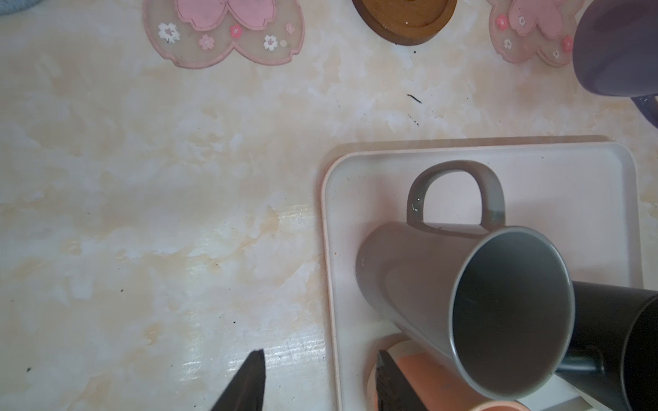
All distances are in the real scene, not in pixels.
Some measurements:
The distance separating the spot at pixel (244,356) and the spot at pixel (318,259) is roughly 9.2 cm.
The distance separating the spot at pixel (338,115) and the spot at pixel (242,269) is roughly 14.5 cm.
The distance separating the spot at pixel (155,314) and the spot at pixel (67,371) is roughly 6.2 cm.
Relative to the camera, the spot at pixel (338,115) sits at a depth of 23.3 cm.
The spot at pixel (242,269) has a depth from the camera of 20.6 cm.
